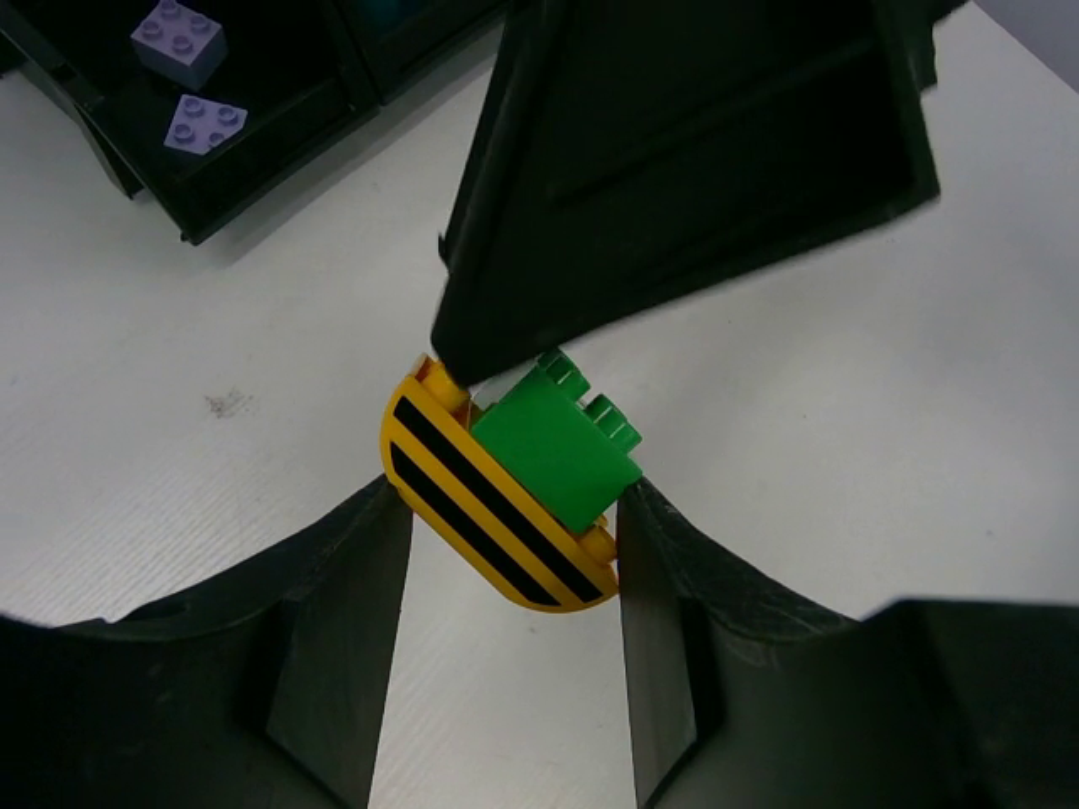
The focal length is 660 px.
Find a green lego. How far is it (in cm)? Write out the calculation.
Position in the image: (563, 450)
Endpoints: (513, 390), (618, 494)
Apparent size = √((618 − 513)² + (494 − 390)²) = 148 px
True size ≈ 3.0 cm
Depth = focal length × true size ÷ apparent size = 660 × 3.0 ÷ 148 = 13.4 cm
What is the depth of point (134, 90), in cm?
33.5
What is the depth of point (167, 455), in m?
0.295
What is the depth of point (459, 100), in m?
0.385
